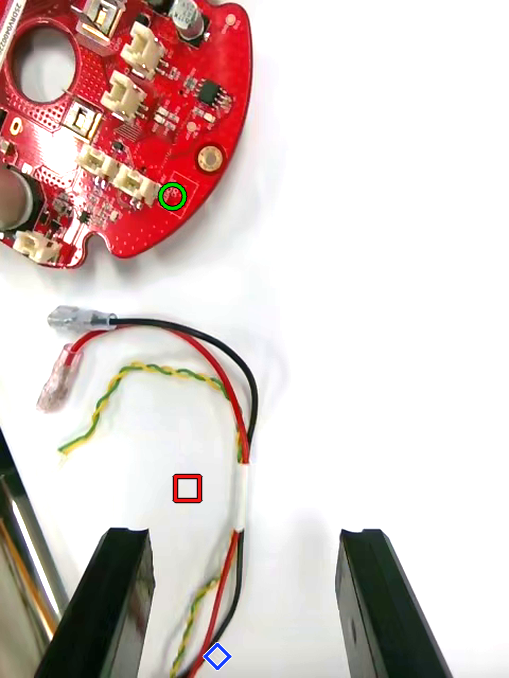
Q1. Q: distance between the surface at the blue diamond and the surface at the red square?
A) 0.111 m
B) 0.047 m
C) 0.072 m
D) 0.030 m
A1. C

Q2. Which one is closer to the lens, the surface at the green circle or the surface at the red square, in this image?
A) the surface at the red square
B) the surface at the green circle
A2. B

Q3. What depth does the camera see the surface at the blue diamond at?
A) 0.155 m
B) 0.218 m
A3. A

